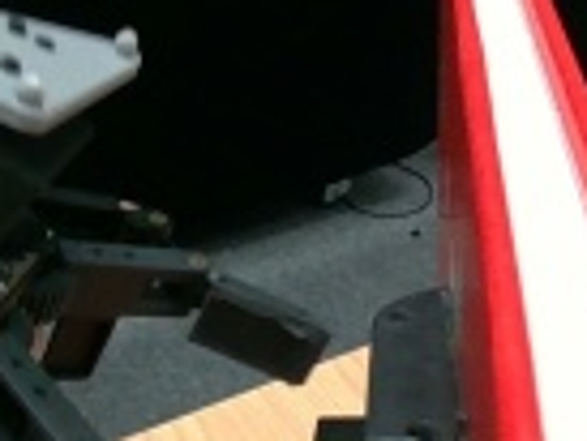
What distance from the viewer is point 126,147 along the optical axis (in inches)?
57.43

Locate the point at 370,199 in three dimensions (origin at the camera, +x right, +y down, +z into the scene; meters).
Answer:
(0.158, -0.041, 1.860)

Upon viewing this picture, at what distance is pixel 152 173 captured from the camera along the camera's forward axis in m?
1.506

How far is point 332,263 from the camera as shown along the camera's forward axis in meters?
1.674

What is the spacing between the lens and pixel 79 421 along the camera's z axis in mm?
217

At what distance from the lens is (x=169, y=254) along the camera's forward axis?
0.290m

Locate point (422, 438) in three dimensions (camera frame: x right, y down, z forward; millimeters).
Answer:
(11, 19, 79)

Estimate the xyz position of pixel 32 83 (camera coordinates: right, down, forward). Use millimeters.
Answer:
(-56, -29, 218)

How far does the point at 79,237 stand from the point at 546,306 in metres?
0.226

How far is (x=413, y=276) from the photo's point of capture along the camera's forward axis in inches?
63.56

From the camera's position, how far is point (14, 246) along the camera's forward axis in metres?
0.255

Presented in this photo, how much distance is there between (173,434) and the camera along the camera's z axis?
449 millimetres

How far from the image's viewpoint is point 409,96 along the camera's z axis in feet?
5.452
